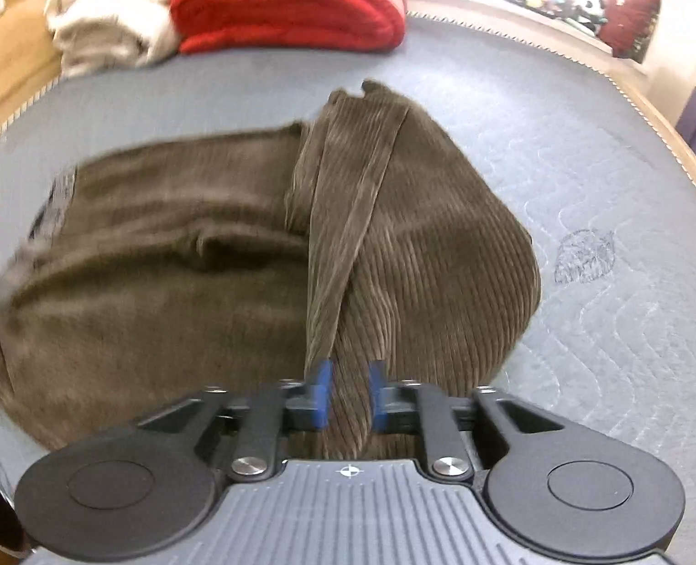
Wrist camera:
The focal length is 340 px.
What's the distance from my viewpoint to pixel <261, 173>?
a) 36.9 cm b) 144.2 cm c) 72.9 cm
a)
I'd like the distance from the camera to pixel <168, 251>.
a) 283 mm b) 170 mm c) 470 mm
a)
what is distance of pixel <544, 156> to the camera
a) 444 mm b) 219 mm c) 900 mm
a)
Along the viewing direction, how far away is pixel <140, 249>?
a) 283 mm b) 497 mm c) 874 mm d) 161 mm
a)
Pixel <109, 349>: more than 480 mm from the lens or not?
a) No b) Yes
a)
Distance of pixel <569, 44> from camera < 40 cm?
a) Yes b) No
b)
